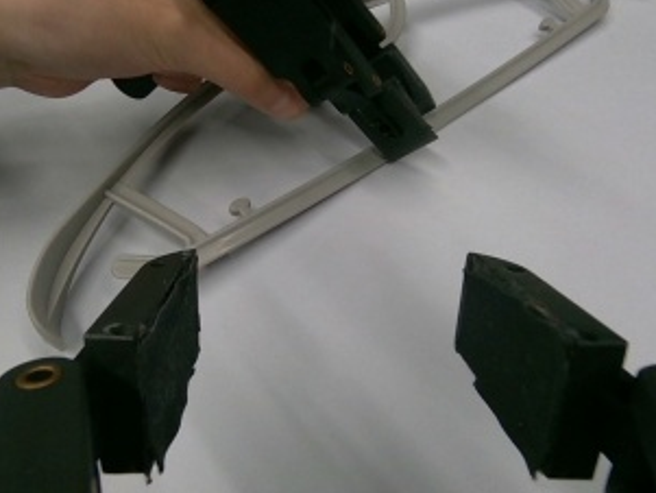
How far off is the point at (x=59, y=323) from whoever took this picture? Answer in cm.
approx. 19.0 cm

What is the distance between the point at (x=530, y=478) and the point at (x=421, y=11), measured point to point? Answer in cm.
approx. 29.0 cm

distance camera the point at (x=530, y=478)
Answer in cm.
approx. 16.0 cm

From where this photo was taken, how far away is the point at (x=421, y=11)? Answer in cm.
approx. 32.9 cm

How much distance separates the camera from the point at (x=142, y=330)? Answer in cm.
approx. 6.9 cm

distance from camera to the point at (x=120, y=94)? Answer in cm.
approx. 27.9 cm

